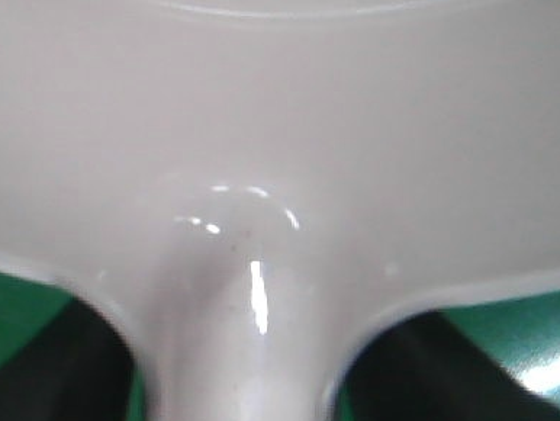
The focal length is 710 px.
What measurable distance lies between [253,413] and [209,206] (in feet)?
0.094

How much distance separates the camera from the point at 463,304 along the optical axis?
97mm

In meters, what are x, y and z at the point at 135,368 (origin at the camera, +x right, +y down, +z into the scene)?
(-0.020, 0.022, 0.103)

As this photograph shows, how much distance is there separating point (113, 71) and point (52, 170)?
19 millimetres

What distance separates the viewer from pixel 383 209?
10.3cm

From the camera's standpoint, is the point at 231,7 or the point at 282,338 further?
the point at 231,7

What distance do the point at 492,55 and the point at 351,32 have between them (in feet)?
0.075

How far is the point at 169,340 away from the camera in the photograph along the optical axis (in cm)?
9.4

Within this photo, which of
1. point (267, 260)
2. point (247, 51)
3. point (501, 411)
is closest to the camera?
point (501, 411)

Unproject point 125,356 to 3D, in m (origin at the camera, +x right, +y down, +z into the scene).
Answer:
(-0.021, 0.019, 0.098)

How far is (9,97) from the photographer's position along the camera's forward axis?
10.6 cm

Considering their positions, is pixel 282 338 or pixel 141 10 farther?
pixel 141 10

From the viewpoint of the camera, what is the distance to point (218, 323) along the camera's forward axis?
94 mm

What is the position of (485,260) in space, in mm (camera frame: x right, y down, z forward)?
(28, 7, 100)

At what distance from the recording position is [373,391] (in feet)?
0.318

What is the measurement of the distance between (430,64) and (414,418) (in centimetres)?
5.6

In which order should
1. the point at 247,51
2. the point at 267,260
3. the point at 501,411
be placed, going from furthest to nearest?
the point at 247,51, the point at 267,260, the point at 501,411

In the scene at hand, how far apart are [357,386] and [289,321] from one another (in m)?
0.016

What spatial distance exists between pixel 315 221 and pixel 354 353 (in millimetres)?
18

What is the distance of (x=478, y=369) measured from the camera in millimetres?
83

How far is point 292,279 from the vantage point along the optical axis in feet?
0.315

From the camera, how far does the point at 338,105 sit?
112 millimetres

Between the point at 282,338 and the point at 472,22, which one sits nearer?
the point at 282,338
